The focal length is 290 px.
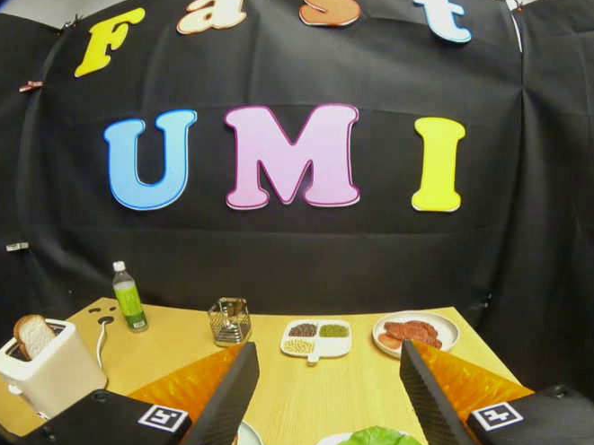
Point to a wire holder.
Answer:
[229,320]

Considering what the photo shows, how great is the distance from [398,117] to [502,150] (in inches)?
15.17

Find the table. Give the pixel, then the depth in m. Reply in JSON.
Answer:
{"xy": [300, 397], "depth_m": 0.441}

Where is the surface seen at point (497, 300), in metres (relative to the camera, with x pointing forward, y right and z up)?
(0.836, 0.702, -0.319)

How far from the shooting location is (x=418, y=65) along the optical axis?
0.732m

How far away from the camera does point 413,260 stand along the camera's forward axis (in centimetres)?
83.1

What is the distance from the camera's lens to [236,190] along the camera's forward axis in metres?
0.811

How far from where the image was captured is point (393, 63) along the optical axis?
73.5cm

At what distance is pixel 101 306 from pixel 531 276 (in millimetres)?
1468

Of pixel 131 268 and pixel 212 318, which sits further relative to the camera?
pixel 131 268

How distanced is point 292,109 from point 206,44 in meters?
0.407

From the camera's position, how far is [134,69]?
760mm

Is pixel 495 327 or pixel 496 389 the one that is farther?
pixel 495 327

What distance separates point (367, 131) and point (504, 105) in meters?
0.520

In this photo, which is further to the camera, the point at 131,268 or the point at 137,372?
the point at 131,268

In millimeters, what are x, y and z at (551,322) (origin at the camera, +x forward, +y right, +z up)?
(620, 793, -368)

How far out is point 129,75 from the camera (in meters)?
0.764

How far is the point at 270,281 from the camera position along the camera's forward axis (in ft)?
2.789

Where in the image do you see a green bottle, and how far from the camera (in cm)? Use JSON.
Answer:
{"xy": [129, 298], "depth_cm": 66.7}

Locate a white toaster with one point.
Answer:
(53, 370)

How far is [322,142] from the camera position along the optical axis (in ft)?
2.561
